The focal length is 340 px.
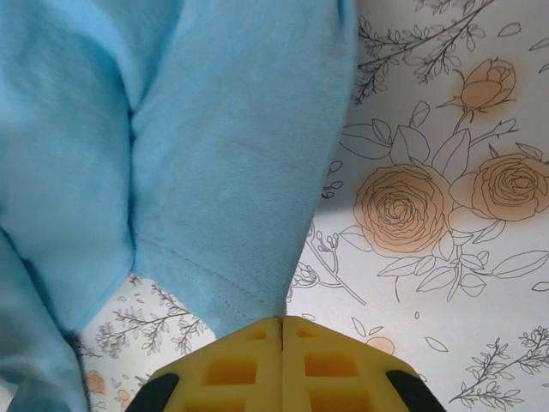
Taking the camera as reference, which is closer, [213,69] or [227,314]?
[227,314]

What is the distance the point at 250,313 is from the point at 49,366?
184 mm

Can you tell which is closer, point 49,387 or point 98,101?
point 98,101

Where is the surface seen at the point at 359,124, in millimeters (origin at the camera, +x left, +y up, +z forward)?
(-36, 35, 144)

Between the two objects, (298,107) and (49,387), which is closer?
(298,107)

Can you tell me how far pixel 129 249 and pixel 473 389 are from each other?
176 millimetres

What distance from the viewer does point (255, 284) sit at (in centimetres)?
12.3

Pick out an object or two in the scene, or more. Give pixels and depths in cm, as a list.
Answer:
- blue cloth [214, 172]: 14.2 cm

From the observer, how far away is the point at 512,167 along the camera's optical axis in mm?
126

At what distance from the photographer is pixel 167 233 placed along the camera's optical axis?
15.3cm

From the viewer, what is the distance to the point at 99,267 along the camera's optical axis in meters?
0.189

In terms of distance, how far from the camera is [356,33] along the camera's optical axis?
131 mm

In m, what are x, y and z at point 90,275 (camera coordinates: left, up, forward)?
(0.109, -0.040, 0.194)

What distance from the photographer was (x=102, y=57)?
15.7 cm

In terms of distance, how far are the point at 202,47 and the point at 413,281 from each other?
14.1 centimetres

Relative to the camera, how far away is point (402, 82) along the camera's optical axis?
13.5 centimetres

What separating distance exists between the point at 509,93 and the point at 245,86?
4.00 inches

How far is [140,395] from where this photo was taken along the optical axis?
0.057 m
